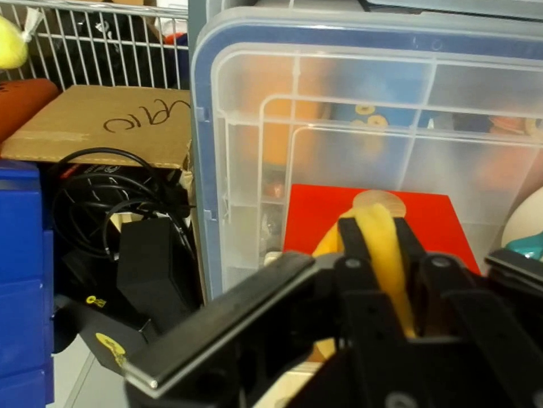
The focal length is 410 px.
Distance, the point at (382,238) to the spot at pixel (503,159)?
About 19.1 cm
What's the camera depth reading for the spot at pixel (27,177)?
About 45.9 cm
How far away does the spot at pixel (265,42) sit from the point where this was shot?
About 25.4 cm
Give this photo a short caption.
Gripper at a cluttered storage area
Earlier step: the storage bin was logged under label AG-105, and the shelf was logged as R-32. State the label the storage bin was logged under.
AG-105
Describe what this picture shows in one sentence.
A gripper holds something yellow in front of a red surface and a clear plastic bin, with a cardboard piece, black cables and blue drawers to the left.
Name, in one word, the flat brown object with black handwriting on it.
Cardboard
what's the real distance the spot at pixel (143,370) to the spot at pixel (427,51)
About 23.4 cm
